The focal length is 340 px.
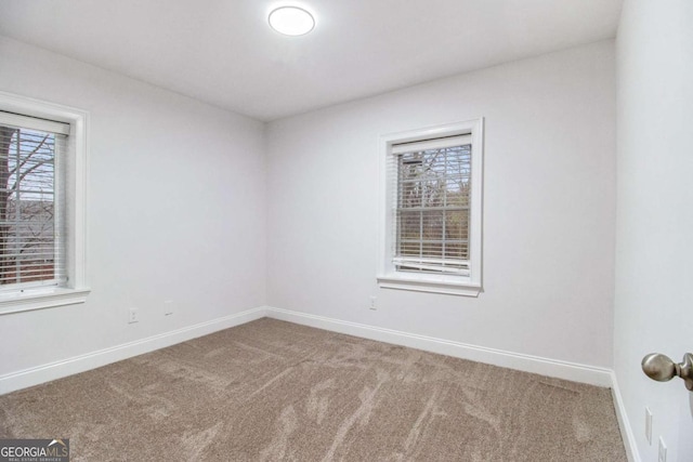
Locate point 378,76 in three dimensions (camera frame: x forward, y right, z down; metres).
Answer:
(3.12, 0.29, -1.42)

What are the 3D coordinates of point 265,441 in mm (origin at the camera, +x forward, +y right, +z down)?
(1899, -451, 1179)

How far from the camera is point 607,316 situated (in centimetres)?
250

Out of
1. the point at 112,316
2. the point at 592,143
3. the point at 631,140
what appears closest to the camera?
the point at 631,140

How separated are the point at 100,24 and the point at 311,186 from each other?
2.34 meters

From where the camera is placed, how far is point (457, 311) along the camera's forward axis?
3119 millimetres

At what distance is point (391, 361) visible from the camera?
301 centimetres

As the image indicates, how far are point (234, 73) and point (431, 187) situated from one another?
7.02 ft

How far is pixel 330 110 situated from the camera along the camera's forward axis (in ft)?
12.9

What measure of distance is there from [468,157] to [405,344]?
1919mm

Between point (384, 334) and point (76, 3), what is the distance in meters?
3.54

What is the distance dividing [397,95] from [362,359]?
259 centimetres

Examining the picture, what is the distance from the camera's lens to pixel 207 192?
12.5 feet

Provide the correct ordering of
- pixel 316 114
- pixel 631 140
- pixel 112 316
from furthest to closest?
pixel 316 114 → pixel 112 316 → pixel 631 140

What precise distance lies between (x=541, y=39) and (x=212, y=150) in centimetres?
329

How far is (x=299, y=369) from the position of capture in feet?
9.37

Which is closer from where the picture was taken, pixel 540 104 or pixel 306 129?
pixel 540 104

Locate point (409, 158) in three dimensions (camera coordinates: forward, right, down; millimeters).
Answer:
(3557, 663, -759)

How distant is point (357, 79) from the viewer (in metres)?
3.19

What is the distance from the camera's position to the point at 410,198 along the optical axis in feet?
11.7

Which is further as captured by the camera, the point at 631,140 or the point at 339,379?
the point at 339,379

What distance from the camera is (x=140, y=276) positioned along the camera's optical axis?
10.6 ft
